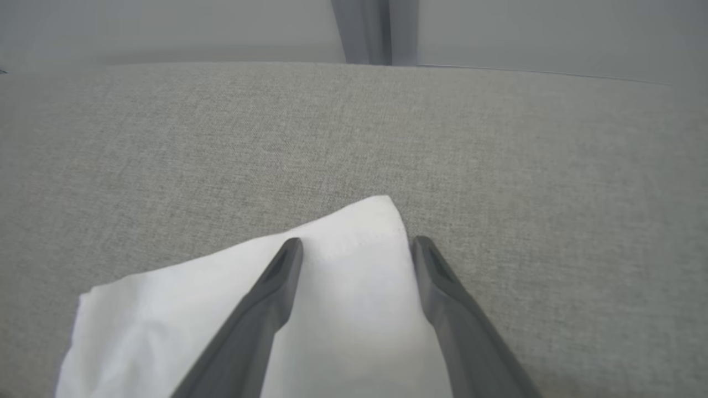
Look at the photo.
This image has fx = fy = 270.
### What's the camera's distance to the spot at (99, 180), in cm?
15.2 centimeters.

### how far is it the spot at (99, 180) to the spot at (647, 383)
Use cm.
26.0 centimeters.

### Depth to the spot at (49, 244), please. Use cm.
13.8 centimeters.

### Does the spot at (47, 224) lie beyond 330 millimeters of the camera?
Nope.

